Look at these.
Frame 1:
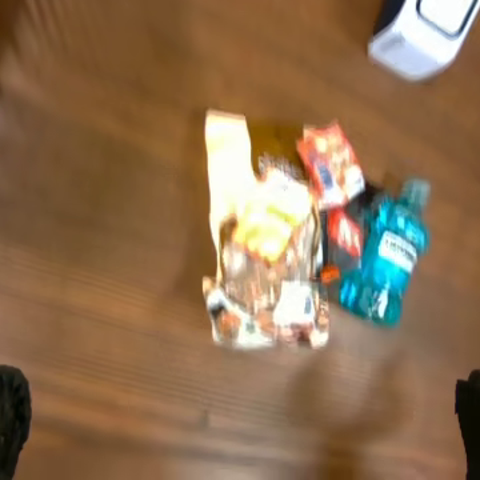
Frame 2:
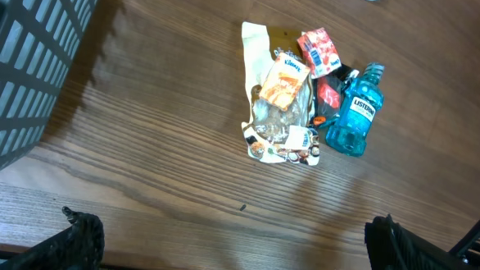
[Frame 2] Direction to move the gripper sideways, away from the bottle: left.
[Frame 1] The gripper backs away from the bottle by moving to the left.
